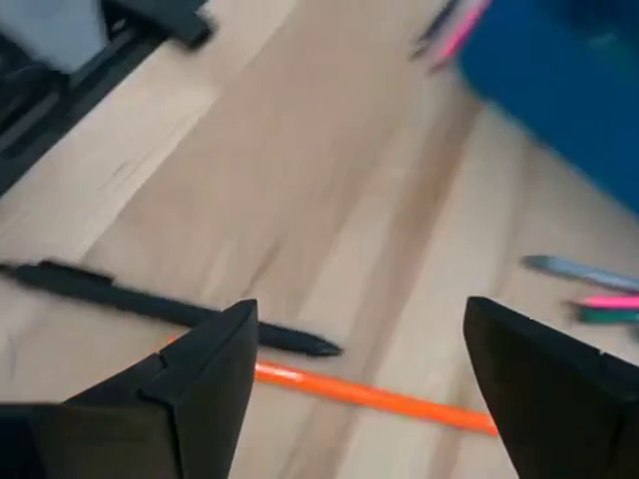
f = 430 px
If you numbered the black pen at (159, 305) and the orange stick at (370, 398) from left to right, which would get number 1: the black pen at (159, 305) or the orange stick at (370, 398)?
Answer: The black pen
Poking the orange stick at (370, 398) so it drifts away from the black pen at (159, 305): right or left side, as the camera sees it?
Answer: Left
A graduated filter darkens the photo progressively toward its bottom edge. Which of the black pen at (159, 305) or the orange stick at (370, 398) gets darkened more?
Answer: The orange stick
